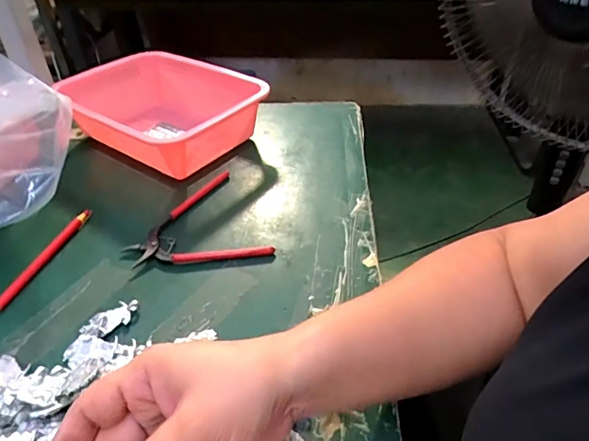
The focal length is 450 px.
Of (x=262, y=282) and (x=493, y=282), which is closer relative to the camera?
(x=493, y=282)

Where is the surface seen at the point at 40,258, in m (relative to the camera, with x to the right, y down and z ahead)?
(-0.259, 0.039, 0.460)

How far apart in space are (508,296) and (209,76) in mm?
505

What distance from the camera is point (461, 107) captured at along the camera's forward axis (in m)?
2.40

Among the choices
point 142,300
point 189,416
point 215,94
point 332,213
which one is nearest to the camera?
point 189,416

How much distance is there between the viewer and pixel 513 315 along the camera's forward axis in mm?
298

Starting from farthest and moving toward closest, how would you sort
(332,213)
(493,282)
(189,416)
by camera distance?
(332,213) → (493,282) → (189,416)

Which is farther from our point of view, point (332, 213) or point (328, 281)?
point (332, 213)

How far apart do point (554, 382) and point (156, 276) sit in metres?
0.34

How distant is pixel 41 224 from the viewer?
0.50m

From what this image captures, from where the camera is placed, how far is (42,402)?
0.951ft

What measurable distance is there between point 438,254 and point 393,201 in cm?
139.4

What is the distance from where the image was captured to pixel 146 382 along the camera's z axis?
8.83 inches

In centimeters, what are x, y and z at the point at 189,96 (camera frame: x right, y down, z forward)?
(-15.7, -18.5, 67.4)

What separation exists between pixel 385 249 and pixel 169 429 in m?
1.32

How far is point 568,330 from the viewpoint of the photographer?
0.21 metres

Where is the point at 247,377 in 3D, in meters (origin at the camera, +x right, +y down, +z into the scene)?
(-0.023, 0.077, 0.220)

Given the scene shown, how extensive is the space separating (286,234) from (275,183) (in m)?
0.09

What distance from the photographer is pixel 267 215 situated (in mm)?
496

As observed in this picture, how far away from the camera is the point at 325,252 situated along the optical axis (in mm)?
454

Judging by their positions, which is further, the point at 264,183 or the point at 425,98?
the point at 425,98

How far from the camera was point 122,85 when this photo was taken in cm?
69.7

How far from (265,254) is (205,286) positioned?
2.63 inches
